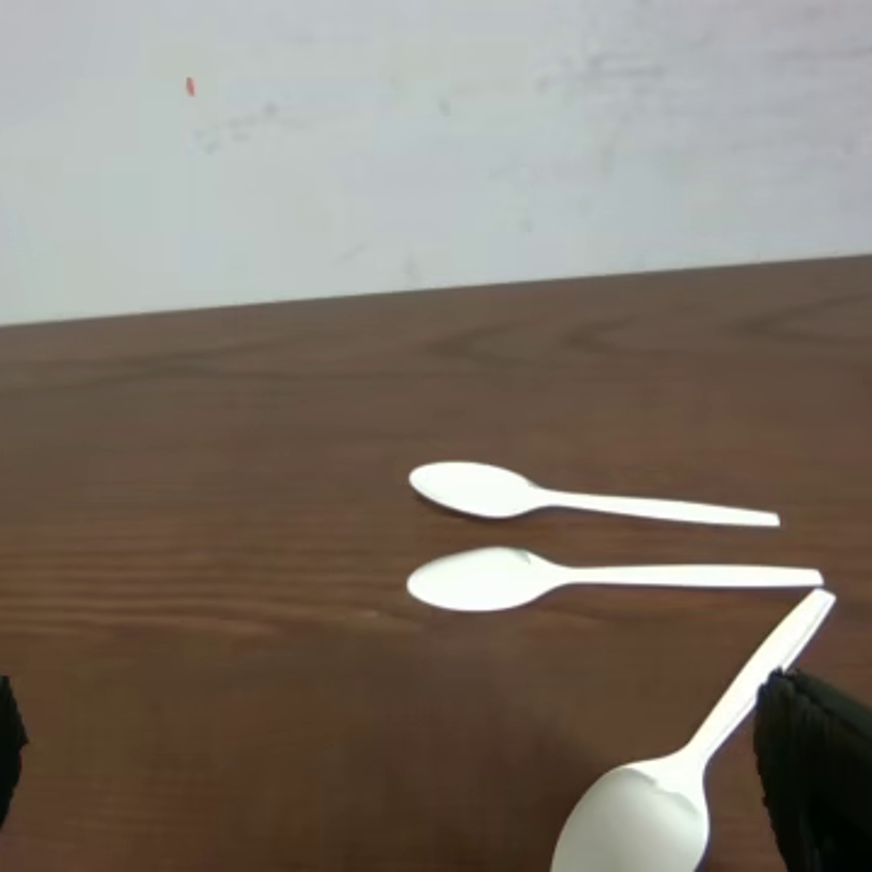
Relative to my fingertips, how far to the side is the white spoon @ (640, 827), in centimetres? right 8.1cm
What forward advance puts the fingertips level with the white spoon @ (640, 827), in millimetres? 93mm
